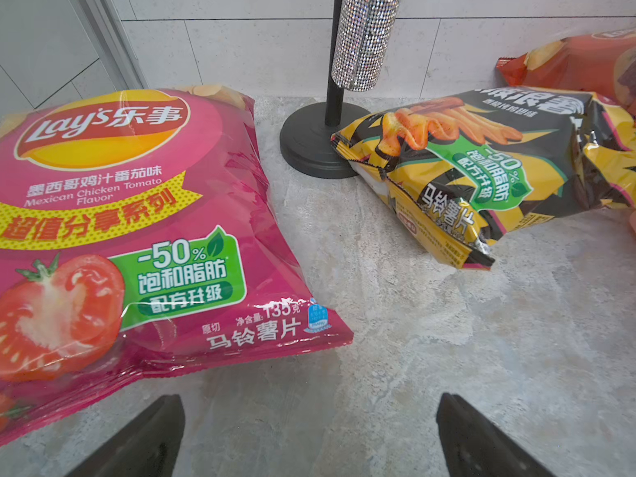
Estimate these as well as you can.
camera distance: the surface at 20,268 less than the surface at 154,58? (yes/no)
yes
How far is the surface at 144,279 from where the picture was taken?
roughly 123 millimetres
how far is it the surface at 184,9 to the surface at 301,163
roughly 270 millimetres
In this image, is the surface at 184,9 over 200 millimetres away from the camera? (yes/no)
yes
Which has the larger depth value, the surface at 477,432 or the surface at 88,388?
the surface at 88,388
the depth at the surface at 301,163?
roughly 273 millimetres
